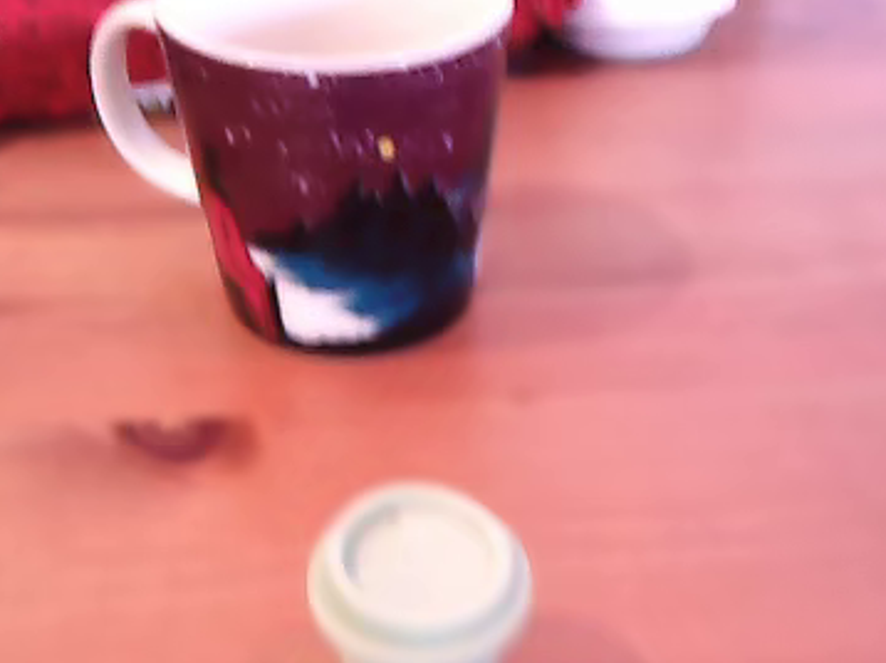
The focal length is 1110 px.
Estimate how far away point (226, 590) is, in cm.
23.5
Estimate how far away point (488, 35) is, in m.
0.25
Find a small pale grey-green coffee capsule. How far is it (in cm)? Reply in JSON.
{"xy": [419, 617], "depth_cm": 17.5}
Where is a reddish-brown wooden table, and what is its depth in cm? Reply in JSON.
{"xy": [842, 389], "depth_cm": 28.6}
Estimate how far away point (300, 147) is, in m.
0.24
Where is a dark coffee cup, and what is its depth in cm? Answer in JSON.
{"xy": [330, 127], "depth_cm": 23.9}
